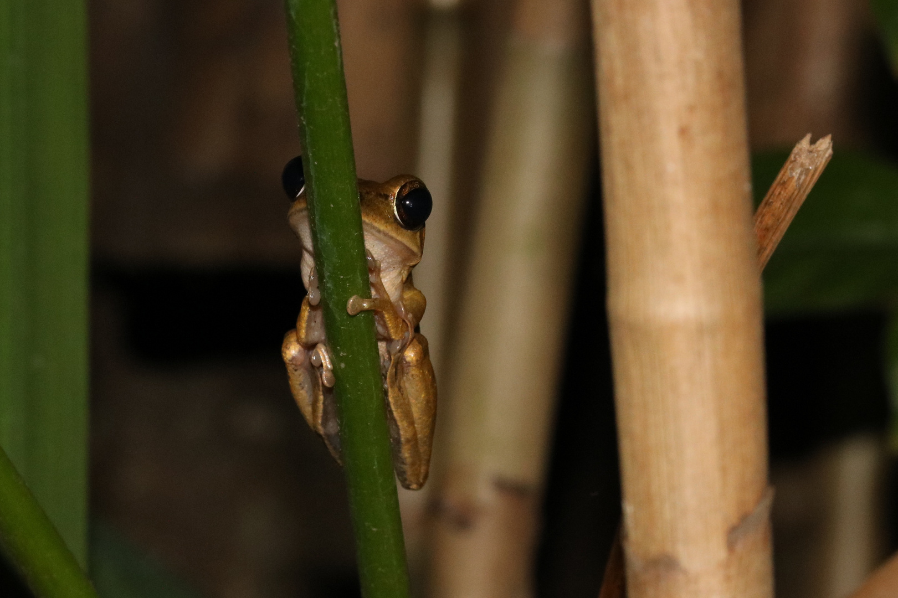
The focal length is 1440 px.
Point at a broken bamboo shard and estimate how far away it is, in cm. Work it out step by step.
Position in the image: (789, 192)
Edges: (758, 261), (828, 135)
Size in pixels = √((828 - 758)² + (261 - 135)²) = 144 px
Physical size ≈ 2.1 cm
Distance = focal length · physical size / size in pixels = 1440 · 2.1 / 144 = 21.0 cm
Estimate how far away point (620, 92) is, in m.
0.195
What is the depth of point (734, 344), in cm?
20.0
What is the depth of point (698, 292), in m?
0.198
